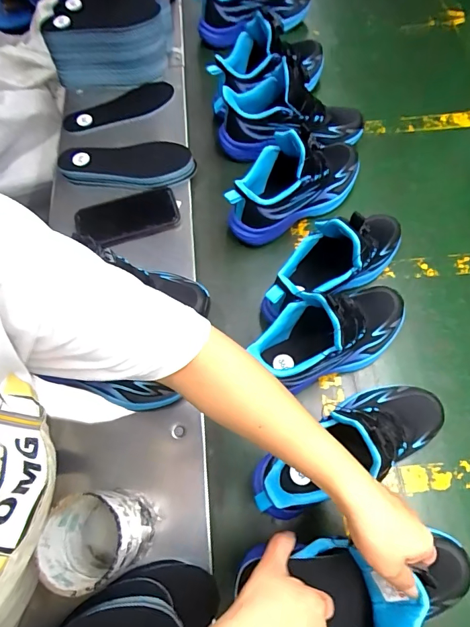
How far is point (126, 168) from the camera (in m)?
0.656
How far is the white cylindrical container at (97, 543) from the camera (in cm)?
41.6
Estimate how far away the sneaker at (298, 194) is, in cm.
61.4
